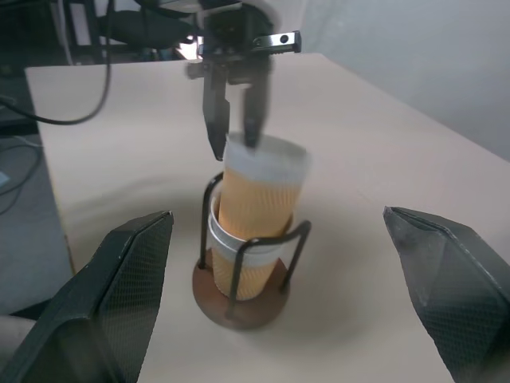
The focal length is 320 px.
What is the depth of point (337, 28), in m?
0.98
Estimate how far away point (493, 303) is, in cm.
6.0
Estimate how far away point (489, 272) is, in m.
0.06
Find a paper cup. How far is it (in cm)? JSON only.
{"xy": [264, 177], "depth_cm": 23.0}
